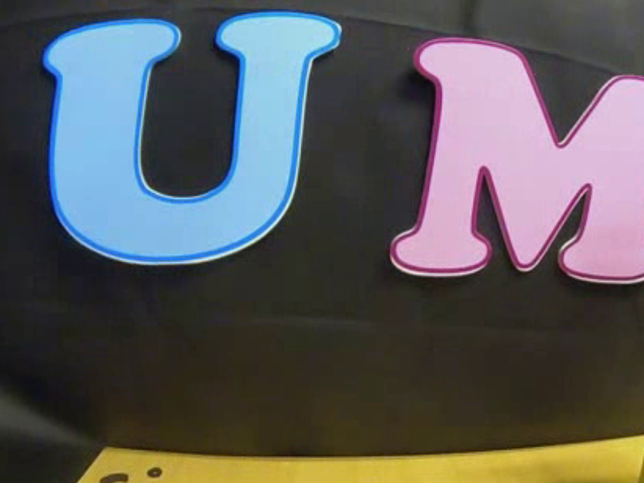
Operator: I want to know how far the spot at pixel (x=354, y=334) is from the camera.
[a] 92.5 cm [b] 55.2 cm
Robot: b
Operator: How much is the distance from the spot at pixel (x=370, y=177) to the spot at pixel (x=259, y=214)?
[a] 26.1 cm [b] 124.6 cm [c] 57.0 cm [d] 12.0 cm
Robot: d
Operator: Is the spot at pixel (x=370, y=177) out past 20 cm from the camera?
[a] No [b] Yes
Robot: b
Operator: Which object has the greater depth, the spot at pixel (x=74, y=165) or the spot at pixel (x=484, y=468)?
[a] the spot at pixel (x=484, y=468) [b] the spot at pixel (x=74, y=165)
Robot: a
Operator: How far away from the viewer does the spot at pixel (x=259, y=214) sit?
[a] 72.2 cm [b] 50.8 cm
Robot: b
